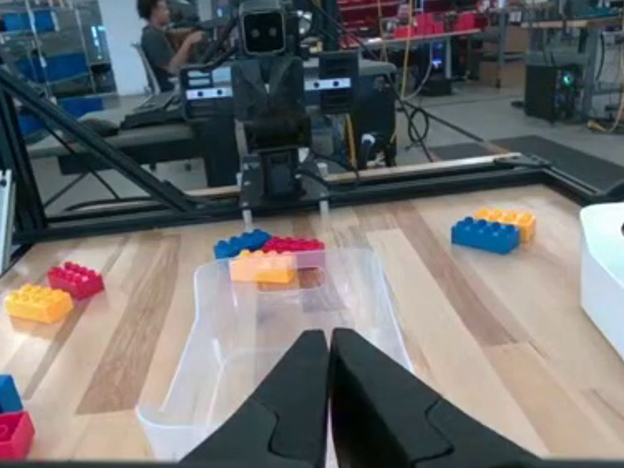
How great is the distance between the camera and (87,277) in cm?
56.3

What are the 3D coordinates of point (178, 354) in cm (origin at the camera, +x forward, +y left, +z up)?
(44.0, 11.2, -10.1)

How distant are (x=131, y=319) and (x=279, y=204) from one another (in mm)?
297

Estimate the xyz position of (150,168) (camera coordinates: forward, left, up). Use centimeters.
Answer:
(117.1, 35.7, 14.4)

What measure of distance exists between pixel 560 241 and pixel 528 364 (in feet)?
0.788

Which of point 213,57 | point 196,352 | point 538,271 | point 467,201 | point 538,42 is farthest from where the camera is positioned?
point 538,42

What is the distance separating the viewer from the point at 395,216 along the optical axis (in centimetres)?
70.3

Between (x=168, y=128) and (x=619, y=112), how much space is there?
190.07 inches

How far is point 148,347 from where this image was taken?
45.4 cm

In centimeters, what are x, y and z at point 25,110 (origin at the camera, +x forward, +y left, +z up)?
(80.9, 44.3, 19.1)

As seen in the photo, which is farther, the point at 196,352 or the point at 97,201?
the point at 97,201

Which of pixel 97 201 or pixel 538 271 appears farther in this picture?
pixel 97 201

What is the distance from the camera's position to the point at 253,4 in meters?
0.553

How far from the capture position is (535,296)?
487mm

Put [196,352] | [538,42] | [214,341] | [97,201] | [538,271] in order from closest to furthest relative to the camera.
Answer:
[196,352]
[214,341]
[538,271]
[97,201]
[538,42]

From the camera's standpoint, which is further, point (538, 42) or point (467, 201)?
point (538, 42)

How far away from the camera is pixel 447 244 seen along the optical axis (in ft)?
2.004

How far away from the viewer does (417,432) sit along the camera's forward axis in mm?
64

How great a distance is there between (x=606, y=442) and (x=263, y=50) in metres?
0.454

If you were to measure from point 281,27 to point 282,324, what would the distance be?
302 millimetres

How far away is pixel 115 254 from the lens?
2.172ft

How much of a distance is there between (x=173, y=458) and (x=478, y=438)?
0.711ft

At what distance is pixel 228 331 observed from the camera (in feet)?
1.454
